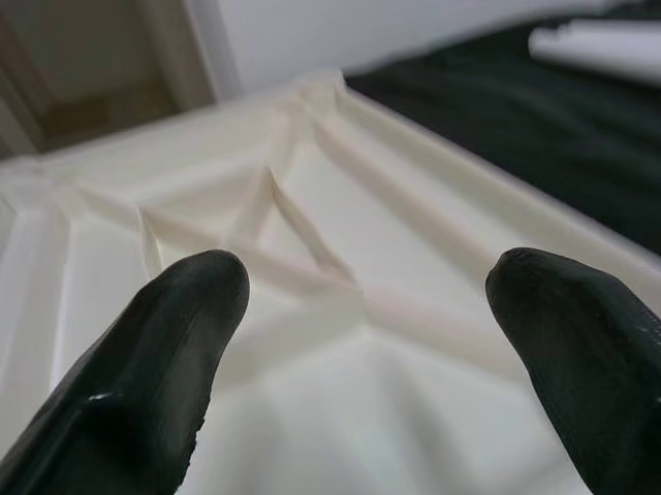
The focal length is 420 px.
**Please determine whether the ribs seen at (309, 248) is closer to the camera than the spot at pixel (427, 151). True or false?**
true

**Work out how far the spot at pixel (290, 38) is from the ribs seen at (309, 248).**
around 32.6 cm

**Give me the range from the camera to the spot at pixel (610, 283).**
around 7.2 cm

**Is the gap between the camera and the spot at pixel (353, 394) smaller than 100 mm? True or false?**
false

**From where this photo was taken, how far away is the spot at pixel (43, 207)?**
around 33.4 cm

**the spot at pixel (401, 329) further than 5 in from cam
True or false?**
true

